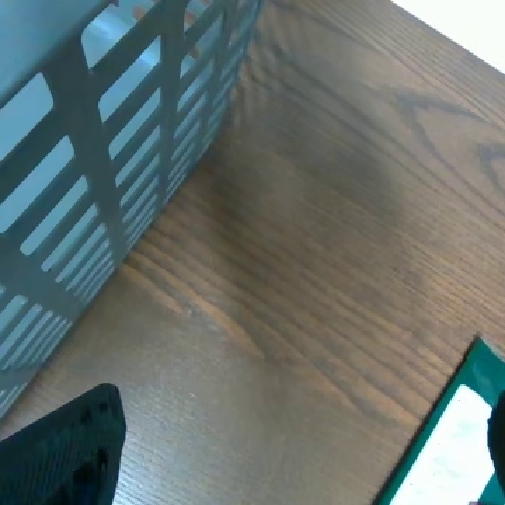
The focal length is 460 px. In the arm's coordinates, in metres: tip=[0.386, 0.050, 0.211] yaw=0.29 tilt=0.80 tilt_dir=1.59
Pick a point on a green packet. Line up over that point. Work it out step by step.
Green packet: at (442, 474)
Where the gripper would land: (210, 403)
Gap right in the picture ≈ 0.163 m
Gap up in the picture ≈ -0.048 m
Picture right, in the arm's axes = (cos(yaw), sin(yaw)) = (cos(0.29), sin(0.29)) = (0.958, 0.286)
Picture up, in the arm's axes = (-sin(yaw), cos(yaw)) = (-0.286, 0.958)
Move = gap right × picture right + gap up × picture up = 0.163 × (0.958, 0.286) + (-0.048) × (-0.286, 0.958) = (0.170, 0.001) m
Goal = tip + move = (0.386, 0.050) + (0.170, 0.001) = (0.556, 0.051) m
Distance to move = √(0.170² + 0.001²) = 0.170 m
Lined up before the move (within 0.02 m)? 0.170 ≥ 0.02, so no
